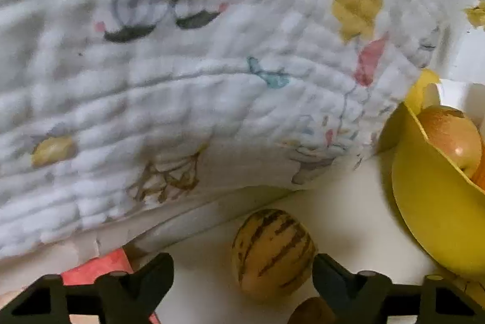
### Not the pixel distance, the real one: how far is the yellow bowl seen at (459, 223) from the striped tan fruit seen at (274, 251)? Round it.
around 13 centimeters

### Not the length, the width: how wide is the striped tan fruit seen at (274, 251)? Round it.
around 5 centimeters

